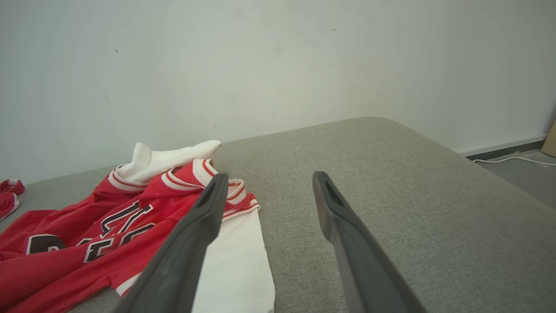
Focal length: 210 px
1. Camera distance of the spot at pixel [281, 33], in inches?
I'd say 21 in.
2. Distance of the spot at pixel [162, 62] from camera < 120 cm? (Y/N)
Y.
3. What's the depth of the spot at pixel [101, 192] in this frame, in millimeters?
I'd say 259 mm.
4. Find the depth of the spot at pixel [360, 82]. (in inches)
Maybe 24 in.
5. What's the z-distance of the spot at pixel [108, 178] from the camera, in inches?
Looks like 10 in.
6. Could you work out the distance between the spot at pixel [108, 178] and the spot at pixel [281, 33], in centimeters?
Roughly 48 cm in a straight line.
